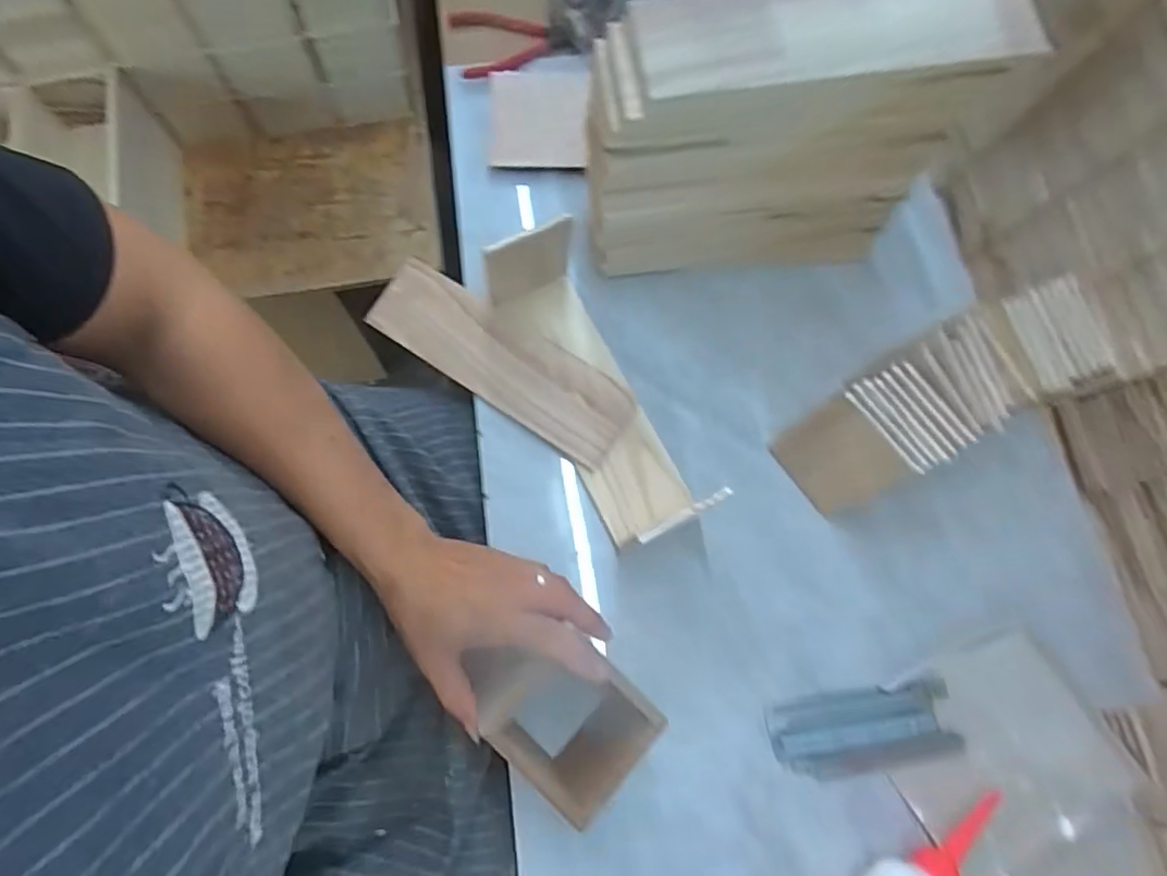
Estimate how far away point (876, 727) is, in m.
0.47
